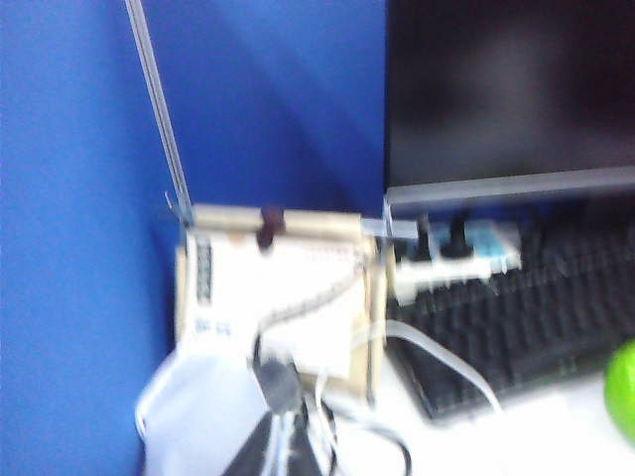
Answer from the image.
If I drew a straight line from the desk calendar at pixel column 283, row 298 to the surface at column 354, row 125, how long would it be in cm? 25.2 cm.
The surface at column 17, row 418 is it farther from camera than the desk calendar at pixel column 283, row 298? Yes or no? No.
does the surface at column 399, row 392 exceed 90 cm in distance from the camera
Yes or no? No.
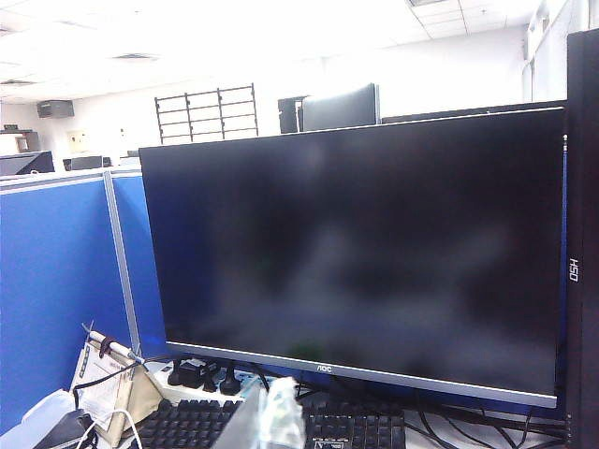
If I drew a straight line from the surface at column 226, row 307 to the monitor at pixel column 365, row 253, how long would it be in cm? 26.3 cm.
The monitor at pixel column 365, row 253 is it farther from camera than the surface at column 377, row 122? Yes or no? No.
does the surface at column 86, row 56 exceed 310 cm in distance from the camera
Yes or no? Yes.
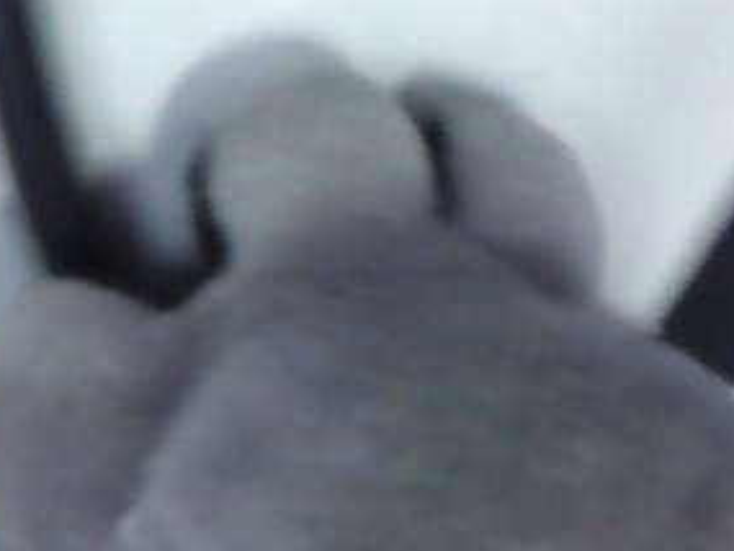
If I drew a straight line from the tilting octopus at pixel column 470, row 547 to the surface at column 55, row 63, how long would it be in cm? 5.9 cm.
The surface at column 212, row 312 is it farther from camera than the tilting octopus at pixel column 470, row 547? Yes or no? Yes.
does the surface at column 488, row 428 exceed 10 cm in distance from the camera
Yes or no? No.
